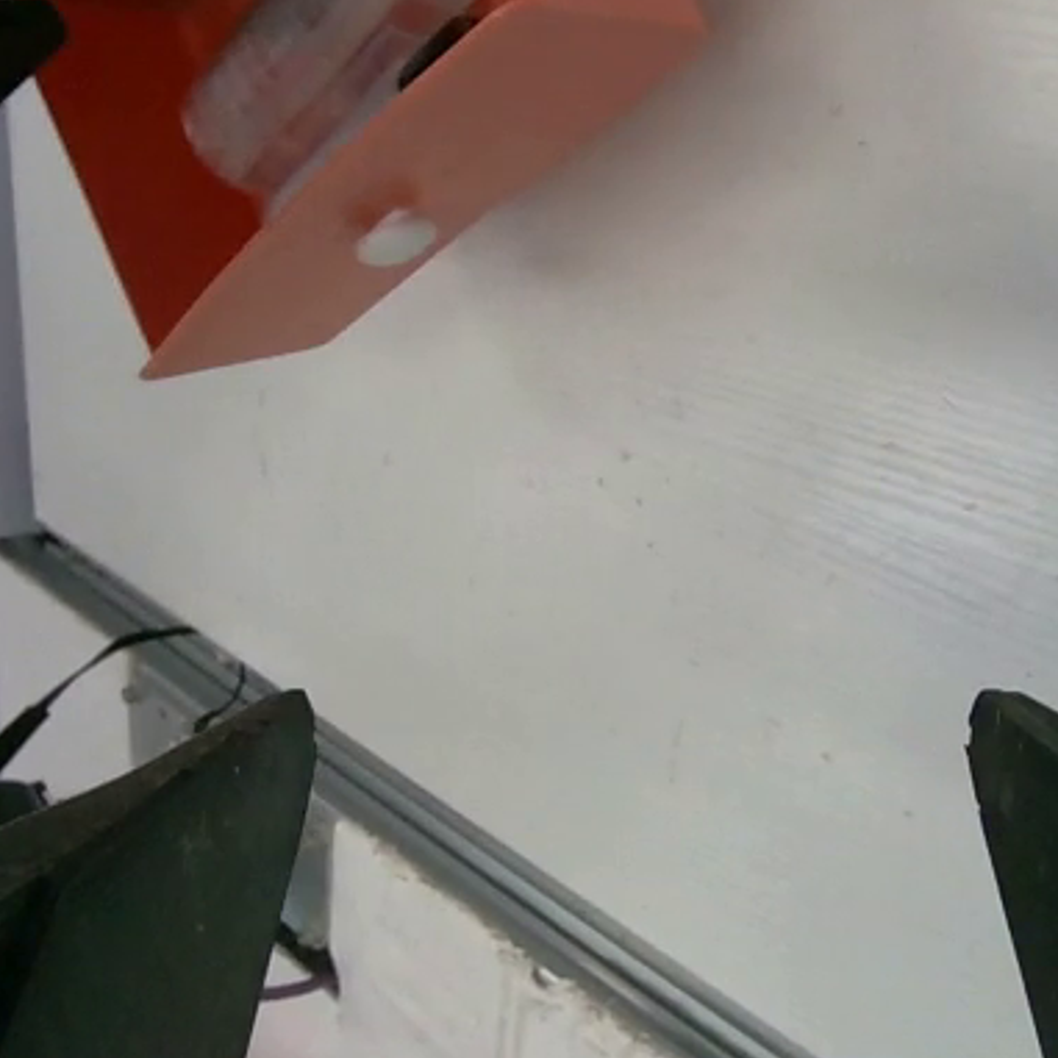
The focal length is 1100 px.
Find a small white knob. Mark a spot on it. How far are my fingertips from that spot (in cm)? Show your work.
Where the fingertips would meet: at (634, 723), depth ≈ 14.9 cm
Small white knob: at (404, 237), depth ≈ 28.1 cm
Forward = object depth - fingertip depth = 28.1 - 14.9 = 13.2 cm
Right of the fingertips ≈ -6.1 cm
Down from the fingertips ≈ -10.4 cm
Distance = √(forward² + right² + down²) = √(13.2² + (-6.1)² + (-10.4)²) = 17.9 cm
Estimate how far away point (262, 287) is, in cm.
29.3
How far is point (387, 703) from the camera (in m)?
0.502
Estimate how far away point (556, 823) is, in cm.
44.4
